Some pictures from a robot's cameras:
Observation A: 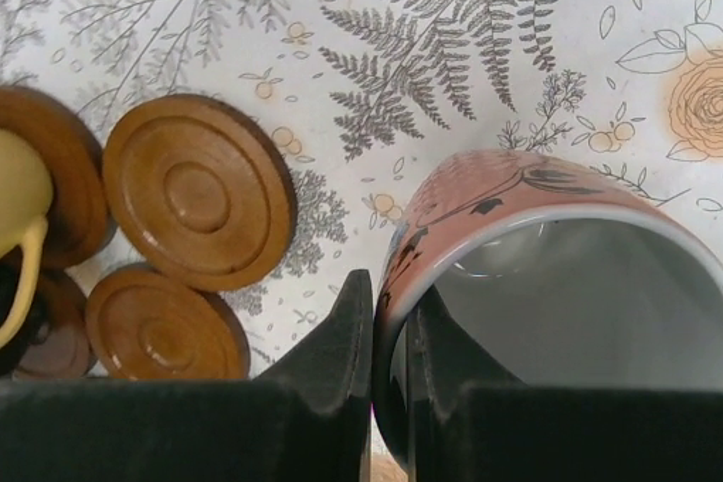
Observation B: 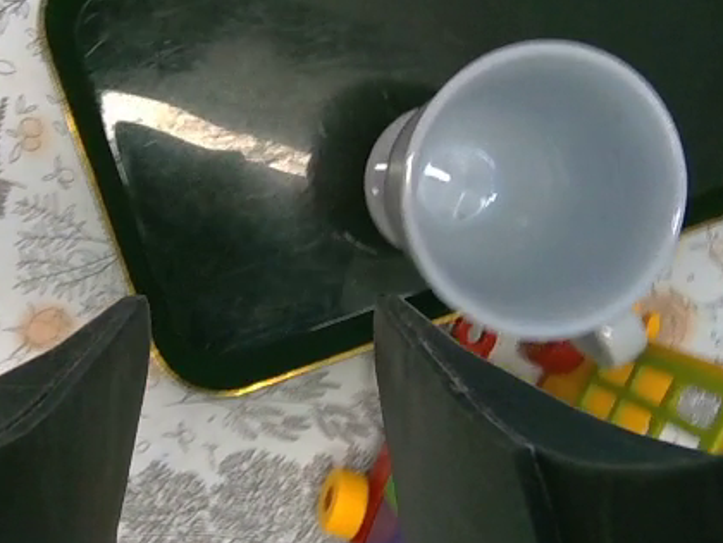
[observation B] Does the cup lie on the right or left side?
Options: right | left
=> right
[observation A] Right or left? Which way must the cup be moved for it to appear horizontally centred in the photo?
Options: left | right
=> left
